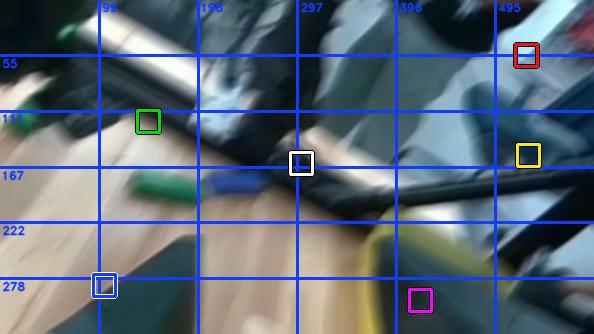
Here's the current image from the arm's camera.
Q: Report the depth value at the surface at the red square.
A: 506.7 cm.
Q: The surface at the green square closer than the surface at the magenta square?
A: No.
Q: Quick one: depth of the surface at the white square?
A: 71.5 cm.
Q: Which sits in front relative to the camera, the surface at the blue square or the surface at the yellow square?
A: The surface at the blue square.
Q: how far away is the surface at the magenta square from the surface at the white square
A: 62.8 cm.
